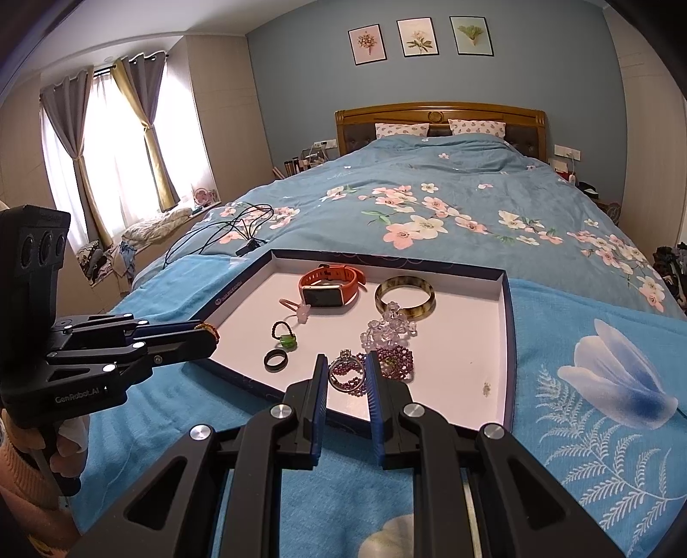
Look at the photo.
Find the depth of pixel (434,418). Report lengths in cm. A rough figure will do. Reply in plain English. Depth: 7 centimeters.
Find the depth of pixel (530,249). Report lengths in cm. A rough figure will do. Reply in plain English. Depth: 46 centimeters.
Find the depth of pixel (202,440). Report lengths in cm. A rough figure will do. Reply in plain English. Depth: 6 centimeters.
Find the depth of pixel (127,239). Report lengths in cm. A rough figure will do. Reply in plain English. Depth: 158 centimeters.
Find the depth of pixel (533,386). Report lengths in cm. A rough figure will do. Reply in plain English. Depth: 16 centimeters.
